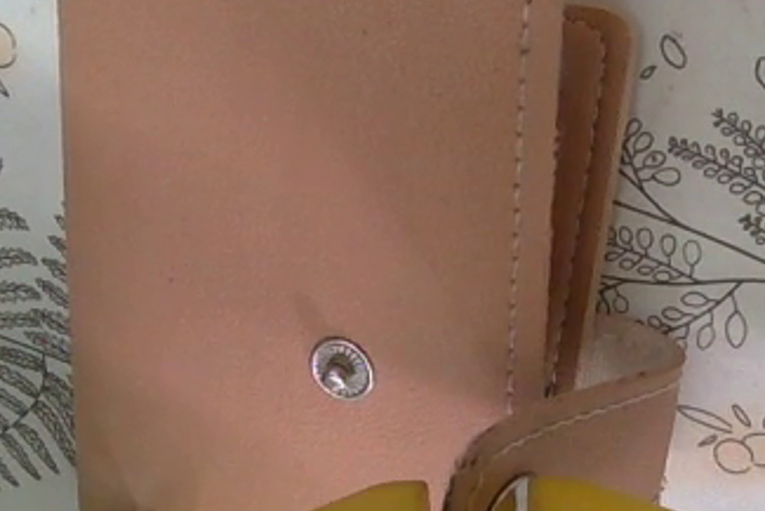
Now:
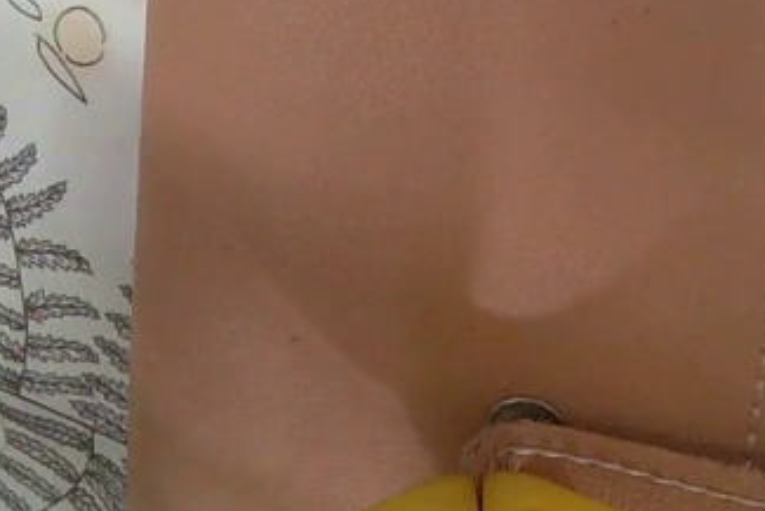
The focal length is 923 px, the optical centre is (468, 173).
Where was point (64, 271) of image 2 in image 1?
[8, 230]
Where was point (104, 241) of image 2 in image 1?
[33, 203]
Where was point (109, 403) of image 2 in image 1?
[52, 331]
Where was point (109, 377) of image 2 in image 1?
[50, 310]
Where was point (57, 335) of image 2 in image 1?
[10, 280]
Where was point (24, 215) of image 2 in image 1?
out of view
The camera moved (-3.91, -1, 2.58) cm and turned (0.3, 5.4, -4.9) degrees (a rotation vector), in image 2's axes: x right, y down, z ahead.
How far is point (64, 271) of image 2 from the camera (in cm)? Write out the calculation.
In image 1: (8, 230)
Lens distortion: small
Corrected for the turn = (8, 230) rotated by (-0.3, -5.4, 4.9) degrees = (-110, 193)
Parallax in x = -110 − 64 = -174 px
Pixels from centre = -110 − 468 = -578 px
Depth = (focal length × move right − pixels from centre × move ahead) ÷ parallax = (923 × (-3.91) − (-578) × 2.58) ÷ (-174) = (-3608.93 − (-1491.24)) ÷ (-174) = -2117.69 ÷ (-174) = 12.2 cm
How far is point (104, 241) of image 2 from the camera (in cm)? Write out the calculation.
In image 1: (33, 203)
Lens distortion: small
Corrected for the turn = (33, 203) rotated by (-0.3, -5.4, 4.9) degrees = (-80, 166)
Parallax in x = -80 − 104 = -184 px
Pixels from centre = -80 − 468 = -548 px
Depth = (focal length × move right − pixels from centre × move ahead) ÷ parallax = (923 × (-3.91) − (-548) × 2.58) ÷ (-184) = (-3608.93 − (-1413.84)) ÷ (-184) = -2195.09 ÷ (-184) = 11.9 cm
